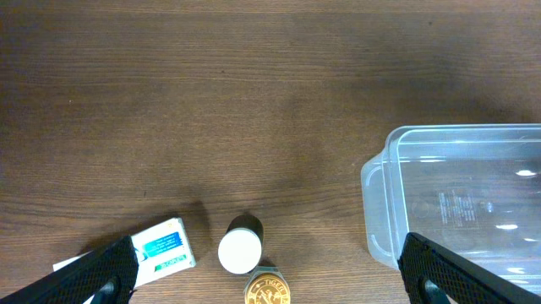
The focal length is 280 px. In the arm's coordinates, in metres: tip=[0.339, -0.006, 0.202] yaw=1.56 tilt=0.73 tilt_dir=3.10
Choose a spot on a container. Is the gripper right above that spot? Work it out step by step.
Container: pixel (451, 178)
Spot straight below the gripper: (264, 240)
Error right in the image ≈ 0.223 m
Error up in the image ≈ 0.067 m
Image right, in the arm's axes = (cos(yaw), sin(yaw)) = (cos(1.56), sin(1.56)) = (0.011, 1.000)
Image up, in the arm's axes = (-sin(yaw), cos(yaw)) = (-1.000, 0.011)
Move = error right × image right + error up × image up = 0.223 × (0.011, 1.000) + 0.067 × (-1.000, 0.011) = (-0.065, 0.224) m
Goal = tip + move = (0.339, -0.006) + (-0.065, 0.224) = (0.274, 0.218) m
Distance to move = √((-0.065)² + 0.224²) = 0.233 m
Lined up (within 0.02 m)? 0.233 ≥ 0.02, so no
